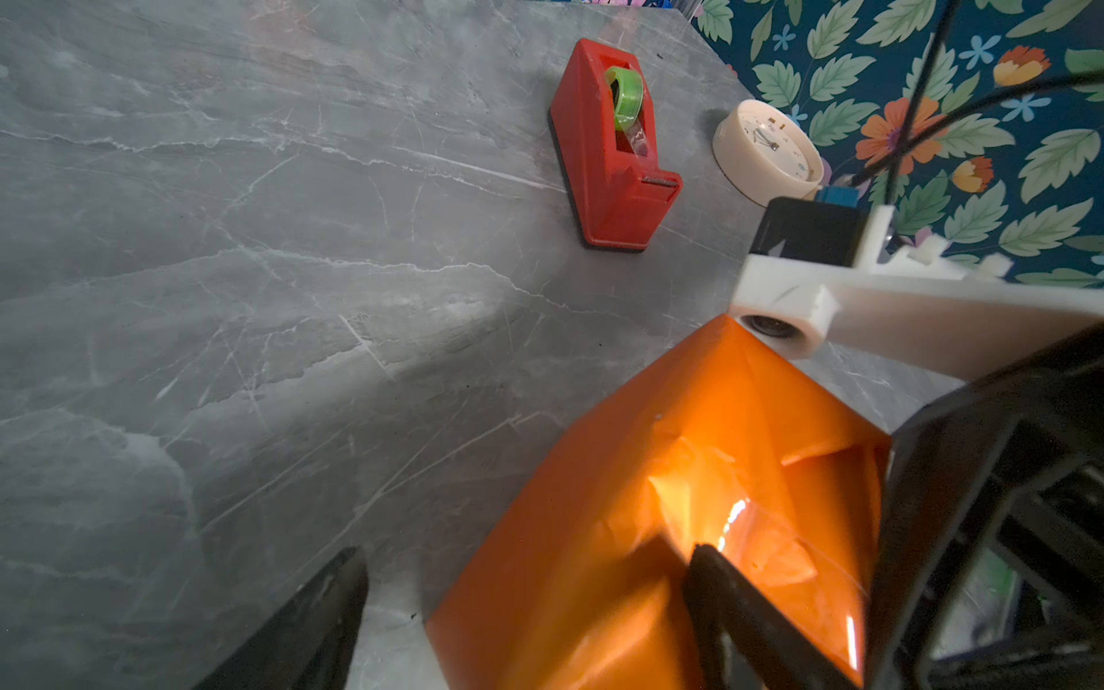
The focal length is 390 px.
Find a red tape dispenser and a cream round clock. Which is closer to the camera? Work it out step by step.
Red tape dispenser: pixel (604, 113), depth ~ 29.3 cm
Cream round clock: pixel (768, 159), depth ~ 40.8 cm
Comparison: 29.3 < 40.8
Answer: red tape dispenser
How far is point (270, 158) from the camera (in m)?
0.250
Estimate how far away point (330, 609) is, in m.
0.076
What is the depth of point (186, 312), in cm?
19.8
